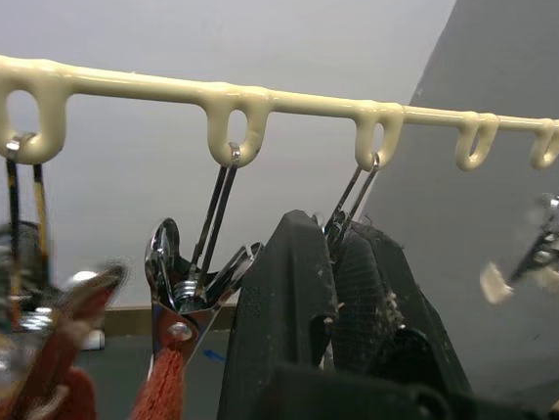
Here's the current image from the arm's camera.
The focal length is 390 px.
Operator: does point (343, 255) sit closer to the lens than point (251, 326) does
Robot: No.
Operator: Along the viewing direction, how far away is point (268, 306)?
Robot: 0.065 metres.
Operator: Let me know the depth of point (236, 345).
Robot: 0.068 metres.
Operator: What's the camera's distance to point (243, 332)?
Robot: 0.067 metres.
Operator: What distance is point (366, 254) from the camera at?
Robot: 0.079 metres.
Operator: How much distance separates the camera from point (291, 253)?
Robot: 0.076 metres.
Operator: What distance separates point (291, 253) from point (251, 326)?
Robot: 0.016 metres.
